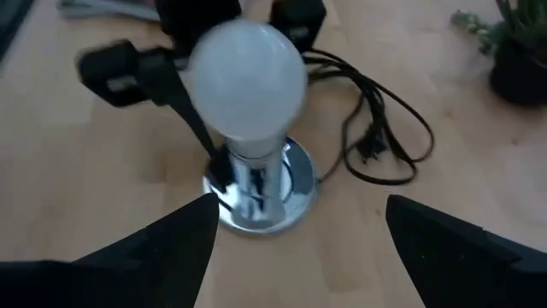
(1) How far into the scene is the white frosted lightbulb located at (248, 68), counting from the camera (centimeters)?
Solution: 13.0
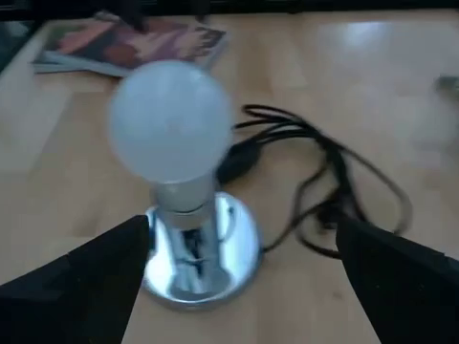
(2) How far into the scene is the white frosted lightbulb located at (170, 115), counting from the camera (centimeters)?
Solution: 13.7
